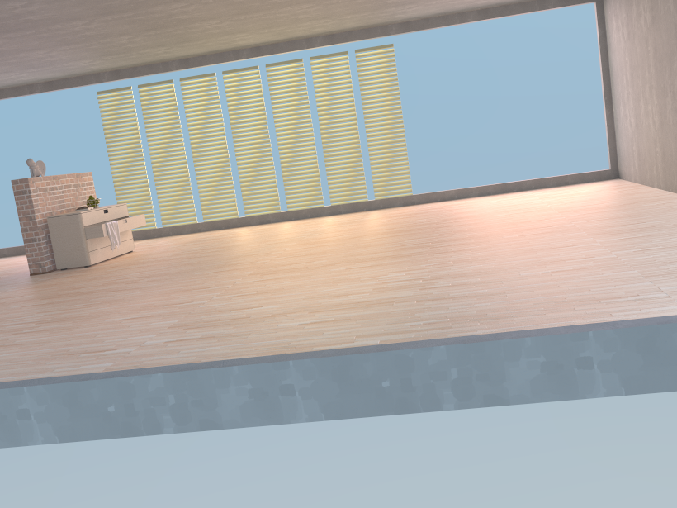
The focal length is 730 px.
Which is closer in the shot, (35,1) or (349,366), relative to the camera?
(349,366)

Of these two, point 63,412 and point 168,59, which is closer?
point 63,412

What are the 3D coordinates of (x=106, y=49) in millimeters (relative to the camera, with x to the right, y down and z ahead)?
(-2789, -2467, 8901)

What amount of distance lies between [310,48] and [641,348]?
8439 millimetres

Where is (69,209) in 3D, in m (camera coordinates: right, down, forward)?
(-3.18, -0.53, 8.75)

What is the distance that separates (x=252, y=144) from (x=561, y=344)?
8.48 m

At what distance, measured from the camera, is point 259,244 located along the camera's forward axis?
316 inches

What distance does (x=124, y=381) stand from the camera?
2.76 m

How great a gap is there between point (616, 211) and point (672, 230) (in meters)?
1.46

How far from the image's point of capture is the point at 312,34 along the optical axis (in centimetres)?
984

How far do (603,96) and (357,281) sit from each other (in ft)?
20.6

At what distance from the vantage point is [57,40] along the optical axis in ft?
26.3

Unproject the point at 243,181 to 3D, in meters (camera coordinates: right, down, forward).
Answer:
(-1.36, -1.05, 10.62)

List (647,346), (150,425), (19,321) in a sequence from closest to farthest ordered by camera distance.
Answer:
(647,346), (150,425), (19,321)

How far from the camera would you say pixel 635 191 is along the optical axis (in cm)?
791

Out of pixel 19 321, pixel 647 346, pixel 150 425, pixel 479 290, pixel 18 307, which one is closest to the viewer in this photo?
pixel 647 346

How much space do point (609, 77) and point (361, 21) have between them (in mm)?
3356

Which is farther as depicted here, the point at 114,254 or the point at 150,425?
the point at 114,254

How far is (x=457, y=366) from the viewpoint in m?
2.55

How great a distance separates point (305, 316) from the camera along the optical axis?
158 inches

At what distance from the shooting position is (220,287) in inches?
215

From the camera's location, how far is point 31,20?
6.93 meters

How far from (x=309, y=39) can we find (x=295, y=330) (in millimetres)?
7240
